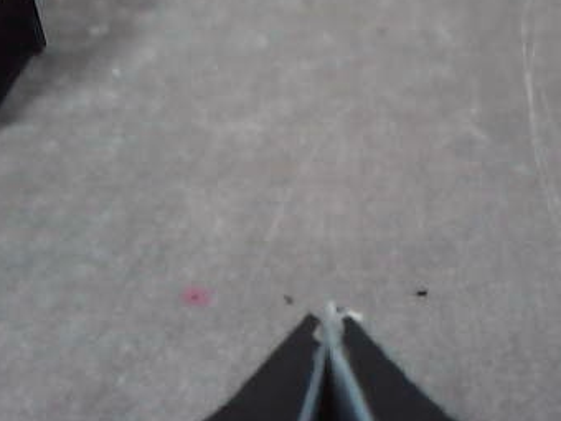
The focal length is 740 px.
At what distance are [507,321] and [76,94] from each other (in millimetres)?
271

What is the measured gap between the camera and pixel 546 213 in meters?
0.320

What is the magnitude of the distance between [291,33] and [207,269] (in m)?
0.223

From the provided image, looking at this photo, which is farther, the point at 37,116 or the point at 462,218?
the point at 37,116

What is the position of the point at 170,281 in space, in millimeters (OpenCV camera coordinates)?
(-43, 28, 301)

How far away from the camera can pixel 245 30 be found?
48.1 centimetres

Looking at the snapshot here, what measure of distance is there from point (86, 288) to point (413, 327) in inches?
5.04

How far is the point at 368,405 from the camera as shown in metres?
0.094

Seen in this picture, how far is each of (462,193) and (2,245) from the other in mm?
201

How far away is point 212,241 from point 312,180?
0.060 m

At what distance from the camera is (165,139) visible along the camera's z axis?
38.4cm

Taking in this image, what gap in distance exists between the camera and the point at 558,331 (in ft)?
0.878

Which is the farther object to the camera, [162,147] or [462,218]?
[162,147]

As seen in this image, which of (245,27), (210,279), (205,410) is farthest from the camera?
(245,27)

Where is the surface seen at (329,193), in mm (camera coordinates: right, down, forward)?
(22, -8, 340)

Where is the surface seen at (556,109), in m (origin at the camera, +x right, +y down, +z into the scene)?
(0.147, -0.054, 0.386)

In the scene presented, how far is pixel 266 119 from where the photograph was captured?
39.4 centimetres

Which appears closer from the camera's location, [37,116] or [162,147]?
[162,147]

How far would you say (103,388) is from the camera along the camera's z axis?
261mm

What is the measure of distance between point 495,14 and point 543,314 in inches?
10.82

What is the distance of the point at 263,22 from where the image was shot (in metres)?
0.492

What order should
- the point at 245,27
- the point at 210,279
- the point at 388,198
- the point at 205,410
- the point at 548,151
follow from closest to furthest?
the point at 205,410
the point at 210,279
the point at 388,198
the point at 548,151
the point at 245,27

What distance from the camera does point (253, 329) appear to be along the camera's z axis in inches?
10.96
